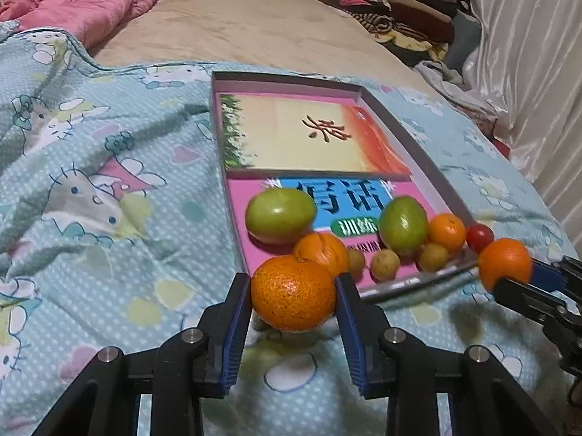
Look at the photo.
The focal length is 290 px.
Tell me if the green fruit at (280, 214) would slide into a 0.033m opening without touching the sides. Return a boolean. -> False
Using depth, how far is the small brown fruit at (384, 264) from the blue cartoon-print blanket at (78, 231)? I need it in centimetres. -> 22.8
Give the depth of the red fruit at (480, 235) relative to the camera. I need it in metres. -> 0.216
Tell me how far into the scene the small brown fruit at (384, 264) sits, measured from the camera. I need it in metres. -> 0.200
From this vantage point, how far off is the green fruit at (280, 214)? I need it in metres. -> 0.191
